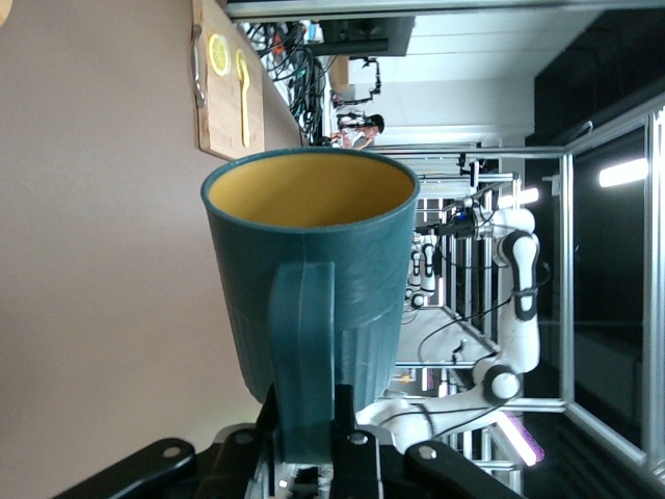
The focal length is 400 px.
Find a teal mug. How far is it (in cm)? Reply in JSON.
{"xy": [317, 338], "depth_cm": 10.8}
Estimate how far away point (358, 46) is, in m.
1.343
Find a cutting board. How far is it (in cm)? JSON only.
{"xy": [218, 93], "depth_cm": 64.1}
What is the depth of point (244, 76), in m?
0.748
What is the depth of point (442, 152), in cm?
184.6
